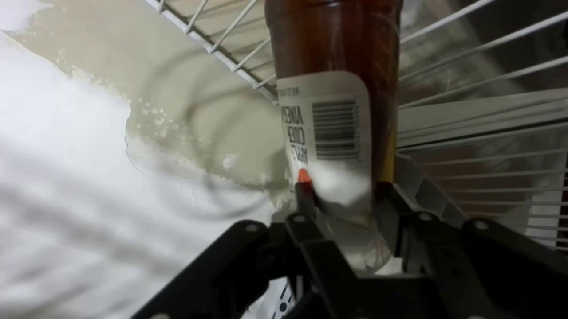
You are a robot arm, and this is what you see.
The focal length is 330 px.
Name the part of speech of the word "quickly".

Adverb

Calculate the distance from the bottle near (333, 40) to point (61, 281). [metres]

0.258

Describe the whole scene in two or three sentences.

A black gripper reaches up from the bottom of the view to a brown bottle with a white label. White wire racks run behind the bottle and along the right side. On the left is a beige and white surface with an uneven, peeling-looking edge and soft shadows across it.

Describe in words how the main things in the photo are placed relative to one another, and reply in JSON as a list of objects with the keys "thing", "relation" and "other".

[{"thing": "bottle", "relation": "between", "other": "gripper fingers"}, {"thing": "label", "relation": "on", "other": "bottle"}, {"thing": "barcode", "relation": "on", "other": "label"}, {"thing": "white wire rack", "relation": "next to", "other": "bottle"}]

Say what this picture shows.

A dark robotic gripper is at a brown bottle with a white barcode label, with white wire racks and a patchy wall or surface behind it.

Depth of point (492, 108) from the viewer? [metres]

0.239

